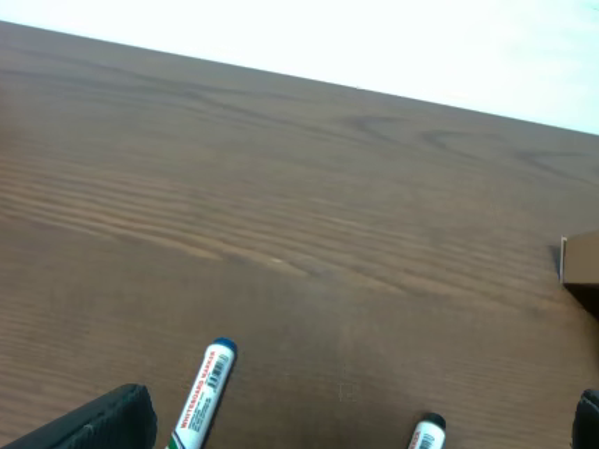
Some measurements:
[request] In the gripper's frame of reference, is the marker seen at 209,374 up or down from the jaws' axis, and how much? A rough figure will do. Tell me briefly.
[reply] Shift 4 inches down.
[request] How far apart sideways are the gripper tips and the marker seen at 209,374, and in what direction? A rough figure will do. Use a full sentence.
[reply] Relative to the jaws, the side-to-side position of the marker seen at 209,374 is 3 inches to the left.
